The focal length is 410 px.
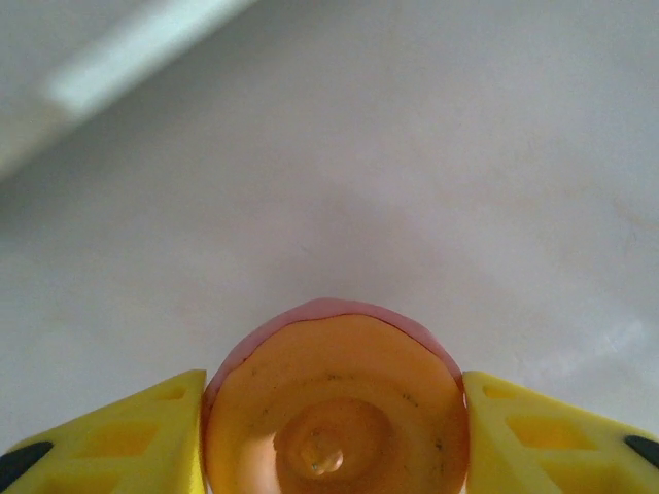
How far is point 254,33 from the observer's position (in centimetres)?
14.7

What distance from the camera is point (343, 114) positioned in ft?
0.485

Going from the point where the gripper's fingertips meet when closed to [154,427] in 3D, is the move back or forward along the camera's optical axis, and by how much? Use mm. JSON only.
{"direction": "back", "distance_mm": 24}

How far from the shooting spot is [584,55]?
14.4 centimetres

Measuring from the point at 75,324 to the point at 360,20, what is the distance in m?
0.158

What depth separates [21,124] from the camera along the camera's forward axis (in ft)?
0.295

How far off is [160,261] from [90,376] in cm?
5.4

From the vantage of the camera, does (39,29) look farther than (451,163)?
No

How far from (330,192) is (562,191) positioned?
8.5 cm

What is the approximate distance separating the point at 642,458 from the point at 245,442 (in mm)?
65

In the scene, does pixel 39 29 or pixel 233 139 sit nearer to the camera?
pixel 39 29

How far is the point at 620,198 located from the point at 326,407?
0.135m

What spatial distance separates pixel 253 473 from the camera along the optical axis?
7.8 centimetres

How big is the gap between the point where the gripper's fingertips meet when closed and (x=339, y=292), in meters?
0.061

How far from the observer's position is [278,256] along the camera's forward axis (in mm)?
152

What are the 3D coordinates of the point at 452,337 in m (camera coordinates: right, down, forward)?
(0.046, 0.034, 0.152)

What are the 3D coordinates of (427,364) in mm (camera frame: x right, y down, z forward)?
(20, 24, 81)

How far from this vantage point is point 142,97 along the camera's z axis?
150mm

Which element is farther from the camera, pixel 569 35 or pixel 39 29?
pixel 569 35

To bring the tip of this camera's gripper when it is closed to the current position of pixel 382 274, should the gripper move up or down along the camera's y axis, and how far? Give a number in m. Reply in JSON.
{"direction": "up", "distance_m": 0.024}

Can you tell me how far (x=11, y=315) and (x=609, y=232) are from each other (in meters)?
0.230

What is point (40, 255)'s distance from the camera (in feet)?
0.509

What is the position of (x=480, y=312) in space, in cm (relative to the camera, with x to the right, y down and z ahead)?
(5.6, 2.5, 15.1)

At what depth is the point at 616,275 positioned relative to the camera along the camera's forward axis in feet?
0.489

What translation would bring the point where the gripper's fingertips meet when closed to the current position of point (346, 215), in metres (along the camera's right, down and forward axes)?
(0.005, -0.046, 0.057)
